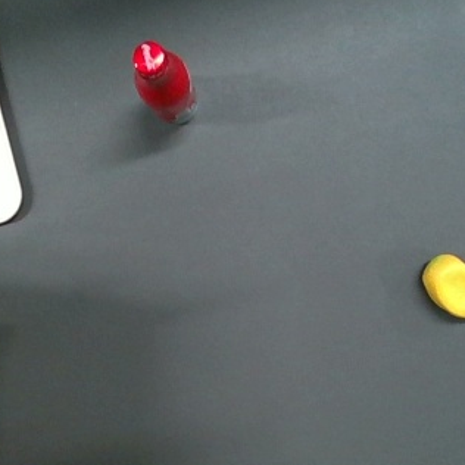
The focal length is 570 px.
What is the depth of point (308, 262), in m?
0.670
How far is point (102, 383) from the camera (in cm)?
69.8
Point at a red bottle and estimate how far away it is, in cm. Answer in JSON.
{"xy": [162, 77], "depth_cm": 48.7}
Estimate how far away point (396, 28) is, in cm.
62.9
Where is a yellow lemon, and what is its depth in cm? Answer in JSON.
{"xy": [456, 290], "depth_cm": 62.6}
